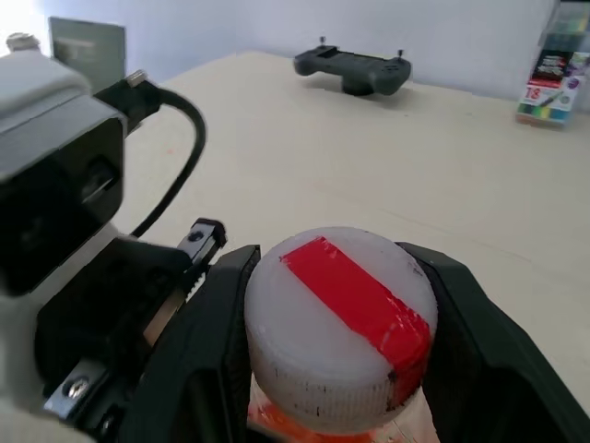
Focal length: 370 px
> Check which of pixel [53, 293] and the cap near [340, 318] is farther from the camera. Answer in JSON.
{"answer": "pixel [53, 293]"}
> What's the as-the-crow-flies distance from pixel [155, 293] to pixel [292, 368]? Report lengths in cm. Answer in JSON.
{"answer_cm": 7.1}
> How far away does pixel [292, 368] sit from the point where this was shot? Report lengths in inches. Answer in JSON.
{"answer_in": 2.5}
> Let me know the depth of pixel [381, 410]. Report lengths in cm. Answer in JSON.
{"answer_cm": 6.6}
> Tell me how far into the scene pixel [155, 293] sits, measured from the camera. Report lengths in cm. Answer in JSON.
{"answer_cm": 11.9}
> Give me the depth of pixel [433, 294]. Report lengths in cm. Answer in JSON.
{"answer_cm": 7.3}
